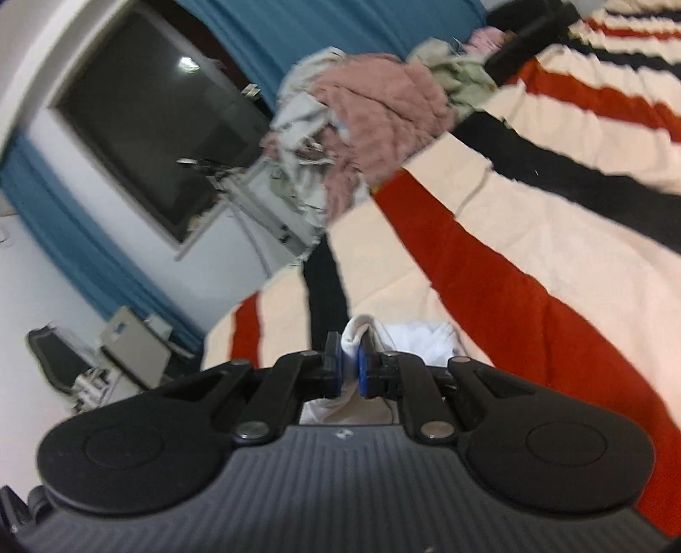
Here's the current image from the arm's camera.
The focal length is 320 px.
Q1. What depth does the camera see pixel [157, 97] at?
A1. Approximately 56.5 inches.

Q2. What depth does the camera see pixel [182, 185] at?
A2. Approximately 66.0 inches.

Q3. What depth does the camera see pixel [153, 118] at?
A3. Approximately 58.4 inches.

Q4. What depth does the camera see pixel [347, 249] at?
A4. Approximately 21.8 inches.

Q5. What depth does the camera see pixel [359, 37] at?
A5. Approximately 53.6 inches.

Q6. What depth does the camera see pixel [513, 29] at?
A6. Approximately 45.0 inches.

